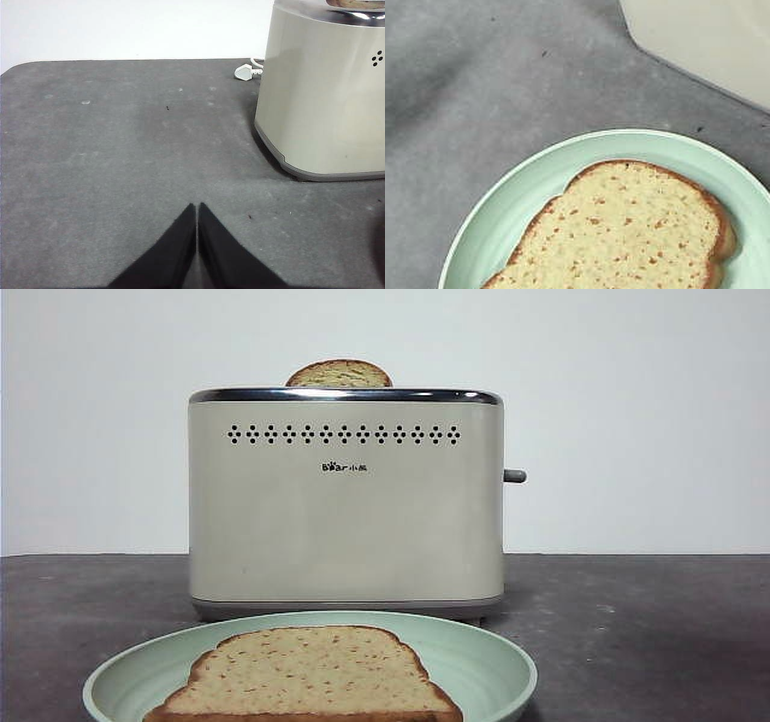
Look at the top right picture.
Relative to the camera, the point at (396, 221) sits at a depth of forty-two centimetres.
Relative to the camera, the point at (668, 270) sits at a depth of thirty-one centimetres.
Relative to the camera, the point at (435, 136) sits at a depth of forty-five centimetres.
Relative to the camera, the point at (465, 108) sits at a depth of forty-six centimetres.
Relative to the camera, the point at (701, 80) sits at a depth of thirty-nine centimetres.
